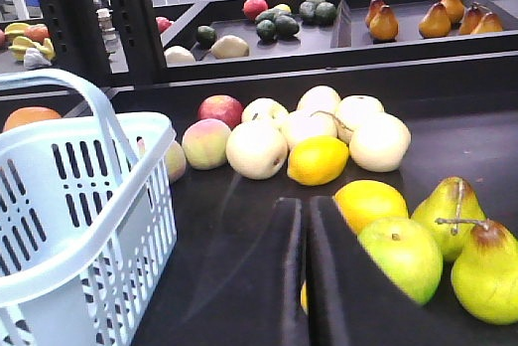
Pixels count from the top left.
From which side of the photo should a sideways-moving cover start so that the yellow fruit at pixel column 318, row 159 stays visible longer than the apple at pixel column 404, row 249, left or right?
right
If a grayscale depth render shows close things white and distant things black, which would be blacker, the apple at pixel column 404, row 249 or the yellow fruit at pixel column 318, row 159?
the yellow fruit
Suppose a cable pulls the yellow fruit at pixel column 318, row 159 and the apple at pixel column 404, row 249 toward the lens at the same speed. Does the yellow fruit at pixel column 318, row 159 arrive first?
no
After the wrist spins the camera 360 degrees about its viewing axis, where does the apple at pixel column 404, row 249 appear, left or right?
right
Which is safer from a crop that removes the bottom part of the photo, the yellow fruit at pixel column 318, row 159 or the apple at pixel column 404, row 249?
the yellow fruit
